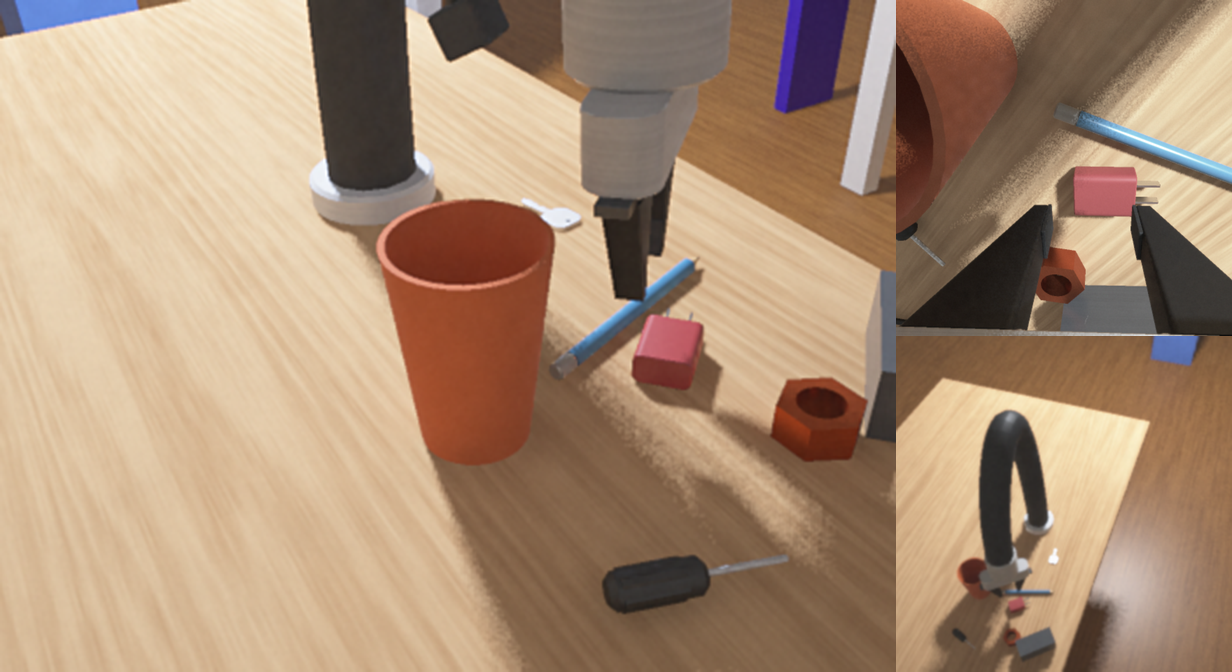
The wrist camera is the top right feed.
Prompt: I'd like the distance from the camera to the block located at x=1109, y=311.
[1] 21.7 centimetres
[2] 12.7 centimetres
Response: [1] 21.7 centimetres

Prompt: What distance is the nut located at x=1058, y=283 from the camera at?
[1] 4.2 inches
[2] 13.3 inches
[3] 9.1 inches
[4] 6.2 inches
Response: [3] 9.1 inches

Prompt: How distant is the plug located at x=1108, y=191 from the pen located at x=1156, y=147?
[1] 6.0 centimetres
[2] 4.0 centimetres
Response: [2] 4.0 centimetres

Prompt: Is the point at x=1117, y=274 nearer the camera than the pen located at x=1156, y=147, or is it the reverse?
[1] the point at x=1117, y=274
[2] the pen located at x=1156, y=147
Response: [2] the pen located at x=1156, y=147

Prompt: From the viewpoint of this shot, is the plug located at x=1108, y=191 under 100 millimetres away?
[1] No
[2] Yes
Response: [1] No

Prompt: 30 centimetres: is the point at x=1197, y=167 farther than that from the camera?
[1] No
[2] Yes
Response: [1] No

